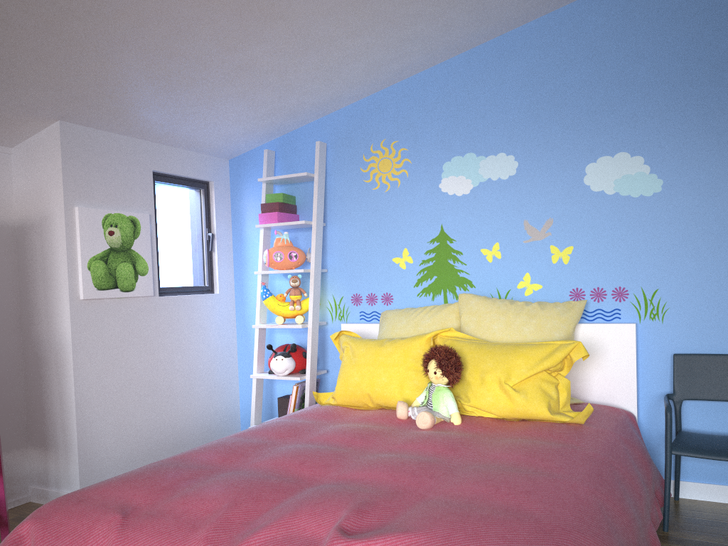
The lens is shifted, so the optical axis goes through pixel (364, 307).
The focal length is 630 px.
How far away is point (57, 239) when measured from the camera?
298 centimetres

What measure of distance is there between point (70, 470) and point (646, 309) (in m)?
2.83

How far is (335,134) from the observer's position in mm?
3629

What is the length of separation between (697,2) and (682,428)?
1.89 metres

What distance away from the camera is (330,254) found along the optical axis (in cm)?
369

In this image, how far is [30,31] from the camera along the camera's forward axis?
222cm

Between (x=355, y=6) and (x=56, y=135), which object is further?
(x=56, y=135)

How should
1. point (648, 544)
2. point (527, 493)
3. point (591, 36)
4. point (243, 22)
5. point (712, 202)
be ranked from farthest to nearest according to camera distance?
point (591, 36) > point (712, 202) > point (243, 22) > point (648, 544) > point (527, 493)

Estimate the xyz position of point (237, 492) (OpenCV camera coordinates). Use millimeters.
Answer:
(-353, 517, 1762)

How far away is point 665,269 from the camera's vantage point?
113 inches

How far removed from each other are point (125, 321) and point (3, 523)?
109cm

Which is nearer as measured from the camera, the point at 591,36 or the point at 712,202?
the point at 712,202

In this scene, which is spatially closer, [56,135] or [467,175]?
[56,135]

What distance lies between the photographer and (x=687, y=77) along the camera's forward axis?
2793 mm

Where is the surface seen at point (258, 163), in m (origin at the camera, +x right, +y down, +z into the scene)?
(-0.65, -0.89, 3.89)

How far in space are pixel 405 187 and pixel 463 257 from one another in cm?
51

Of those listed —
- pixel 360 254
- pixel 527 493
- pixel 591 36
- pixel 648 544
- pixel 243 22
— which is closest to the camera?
pixel 527 493

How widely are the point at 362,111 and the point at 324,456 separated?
7.11ft

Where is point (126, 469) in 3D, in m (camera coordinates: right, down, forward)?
(-1.22, 0.84, 3.25)

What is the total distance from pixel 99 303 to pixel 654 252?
266 centimetres

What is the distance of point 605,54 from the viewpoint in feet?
9.66

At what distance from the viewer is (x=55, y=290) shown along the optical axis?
3.00 m

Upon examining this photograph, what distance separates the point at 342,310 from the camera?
3674mm
